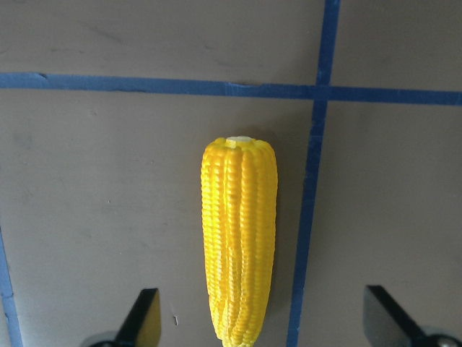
In the gripper's frame, the corn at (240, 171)'s up/down displacement from the approach line is 5.5 cm up.
Taken left-right from the claw, the corn is located 0.8 cm left.
